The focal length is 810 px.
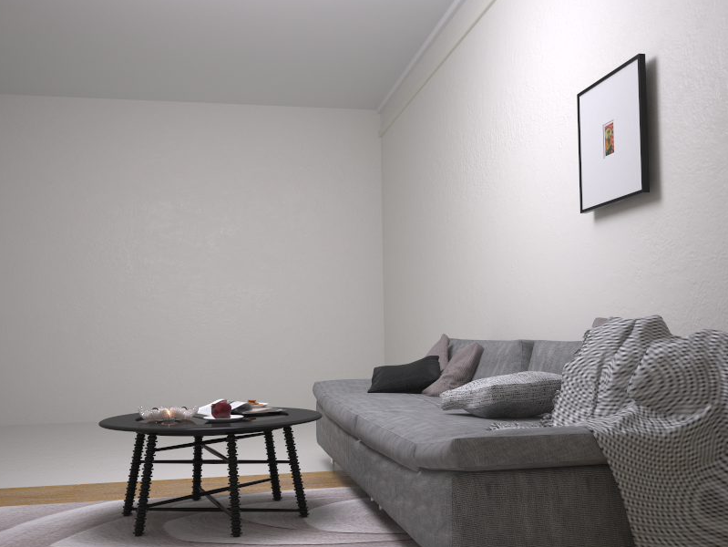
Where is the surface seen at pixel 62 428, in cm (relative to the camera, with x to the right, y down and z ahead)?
(-276, 142, 742)

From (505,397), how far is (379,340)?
5.57 meters

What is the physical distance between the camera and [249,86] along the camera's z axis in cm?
785

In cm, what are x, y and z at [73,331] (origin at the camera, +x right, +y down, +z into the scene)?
(-285, 57, 797)

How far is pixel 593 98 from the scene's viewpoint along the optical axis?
12.2 ft

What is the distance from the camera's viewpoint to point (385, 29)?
6.46 meters

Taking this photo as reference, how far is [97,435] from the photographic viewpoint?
6790 millimetres

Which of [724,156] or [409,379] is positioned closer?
[724,156]

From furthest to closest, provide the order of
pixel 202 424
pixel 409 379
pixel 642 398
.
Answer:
pixel 409 379, pixel 202 424, pixel 642 398

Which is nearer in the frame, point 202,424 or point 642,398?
point 642,398

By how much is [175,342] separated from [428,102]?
3503 millimetres

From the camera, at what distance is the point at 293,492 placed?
13.0ft

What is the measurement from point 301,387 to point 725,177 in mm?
6011

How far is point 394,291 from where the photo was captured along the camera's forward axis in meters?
8.08

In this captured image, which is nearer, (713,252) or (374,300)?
(713,252)

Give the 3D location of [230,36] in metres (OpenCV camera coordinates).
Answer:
(-1.07, -1.90, 6.56)

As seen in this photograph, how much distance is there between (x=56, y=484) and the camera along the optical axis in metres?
4.48

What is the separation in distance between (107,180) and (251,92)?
5.50 feet

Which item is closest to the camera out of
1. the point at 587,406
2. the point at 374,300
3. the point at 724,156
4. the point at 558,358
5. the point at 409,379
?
the point at 587,406

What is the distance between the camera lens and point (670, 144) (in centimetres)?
321

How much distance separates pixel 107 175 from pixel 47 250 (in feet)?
3.06

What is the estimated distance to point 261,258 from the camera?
8.37 m

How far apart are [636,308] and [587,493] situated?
138 centimetres
